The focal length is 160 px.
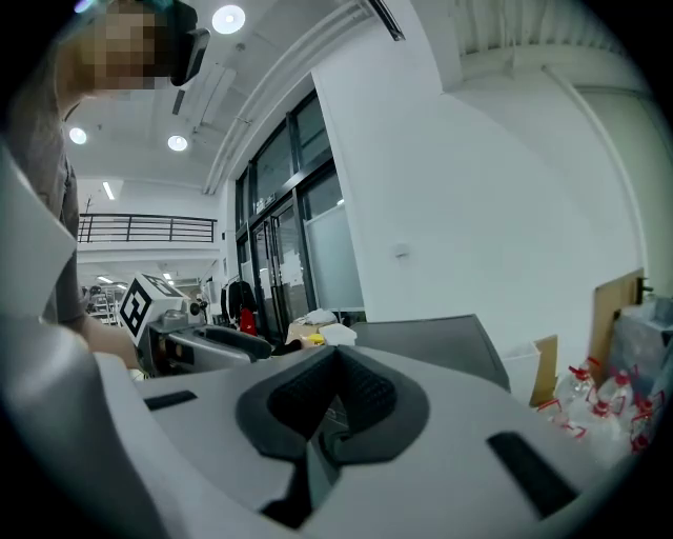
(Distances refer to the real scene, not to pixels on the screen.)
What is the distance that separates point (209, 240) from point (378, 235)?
503.5 centimetres

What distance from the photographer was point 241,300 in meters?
2.708

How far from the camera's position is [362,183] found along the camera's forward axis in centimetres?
120.1

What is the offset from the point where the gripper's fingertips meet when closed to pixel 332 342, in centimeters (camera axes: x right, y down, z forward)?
(-0.1, 16.3, 31.6)

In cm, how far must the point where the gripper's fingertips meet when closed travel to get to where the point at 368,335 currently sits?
59.8

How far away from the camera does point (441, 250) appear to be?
89.1 cm

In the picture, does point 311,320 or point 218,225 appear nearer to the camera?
point 311,320

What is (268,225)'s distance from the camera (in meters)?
2.652

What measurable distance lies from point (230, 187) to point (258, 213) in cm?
218.7

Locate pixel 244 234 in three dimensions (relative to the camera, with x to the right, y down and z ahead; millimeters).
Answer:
(-2116, -758, 3338)

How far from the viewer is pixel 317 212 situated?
203.1 centimetres

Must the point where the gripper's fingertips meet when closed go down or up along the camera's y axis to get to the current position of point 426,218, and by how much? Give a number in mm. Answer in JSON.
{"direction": "up", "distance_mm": 372}

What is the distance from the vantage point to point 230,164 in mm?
3400

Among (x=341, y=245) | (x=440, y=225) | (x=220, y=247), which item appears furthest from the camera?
(x=220, y=247)

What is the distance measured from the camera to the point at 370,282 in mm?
1208

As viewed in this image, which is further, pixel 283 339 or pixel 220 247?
pixel 220 247

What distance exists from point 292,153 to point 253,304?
289.1 centimetres

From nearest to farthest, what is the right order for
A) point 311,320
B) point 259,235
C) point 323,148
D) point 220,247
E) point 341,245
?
point 311,320 → point 341,245 → point 323,148 → point 259,235 → point 220,247

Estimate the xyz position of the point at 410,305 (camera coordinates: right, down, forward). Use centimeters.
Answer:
(52.7, 27.3, 102.9)

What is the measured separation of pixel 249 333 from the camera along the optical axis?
8.252 ft

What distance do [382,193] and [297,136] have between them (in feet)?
8.038

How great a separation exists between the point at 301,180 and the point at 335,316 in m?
1.837

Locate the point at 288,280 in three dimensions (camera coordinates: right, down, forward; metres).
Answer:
(-0.728, 0.213, 2.386)

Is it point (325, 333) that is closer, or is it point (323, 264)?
point (325, 333)

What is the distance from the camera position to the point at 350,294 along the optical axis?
1.709 meters

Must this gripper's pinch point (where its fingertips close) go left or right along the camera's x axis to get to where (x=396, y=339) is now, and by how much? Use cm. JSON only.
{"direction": "right", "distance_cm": 23.4}

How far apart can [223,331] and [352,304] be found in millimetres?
1581
